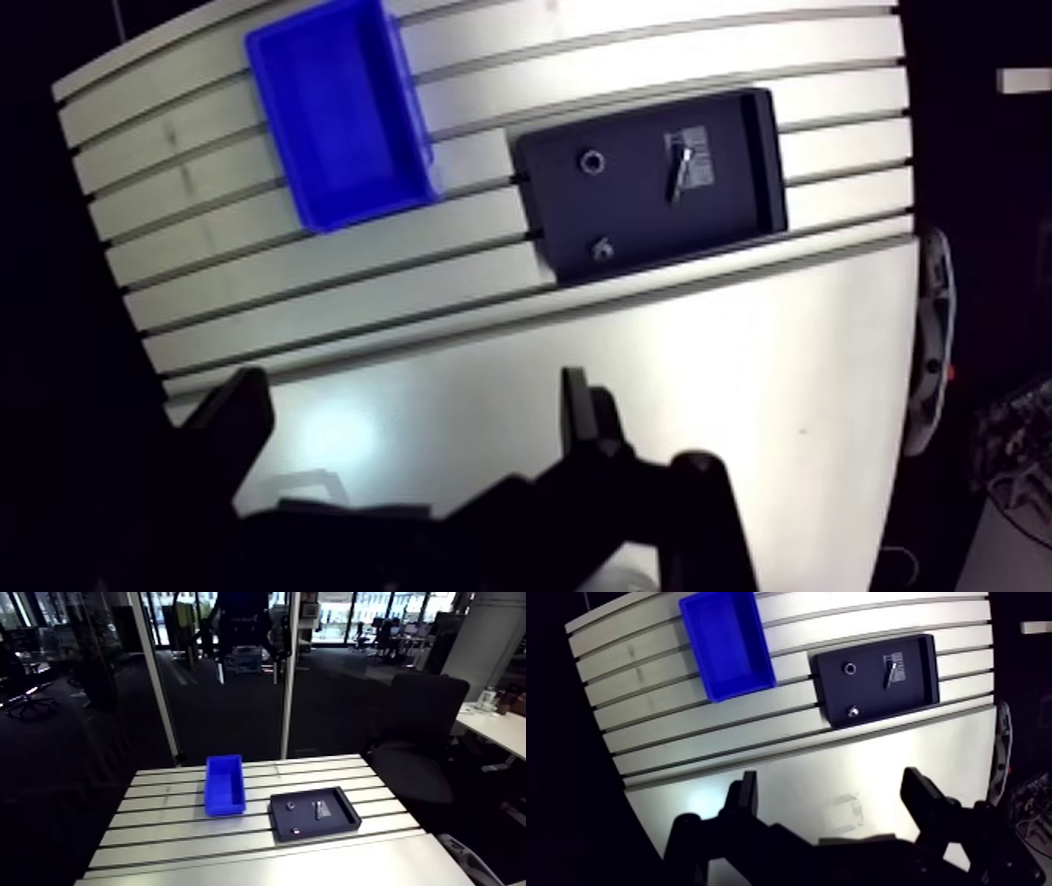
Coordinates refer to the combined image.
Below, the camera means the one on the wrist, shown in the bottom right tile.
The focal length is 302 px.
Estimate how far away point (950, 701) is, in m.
0.52
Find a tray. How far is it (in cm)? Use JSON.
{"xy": [919, 690], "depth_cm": 49.7}
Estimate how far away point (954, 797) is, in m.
0.59
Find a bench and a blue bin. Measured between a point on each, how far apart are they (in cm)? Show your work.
Bench: pixel (800, 773), depth ~ 55.0 cm
Blue bin: pixel (728, 641), depth ~ 45.9 cm
Difference across the image ~ 24.8 cm
Depth difference = 55.0 - 45.9 = 9.1 cm
Distance = sqrt(difference across the image**2 + depth difference**2) = sqrt(24.8**2 + 9.1**2) = 26.4 cm
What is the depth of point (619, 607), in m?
0.42
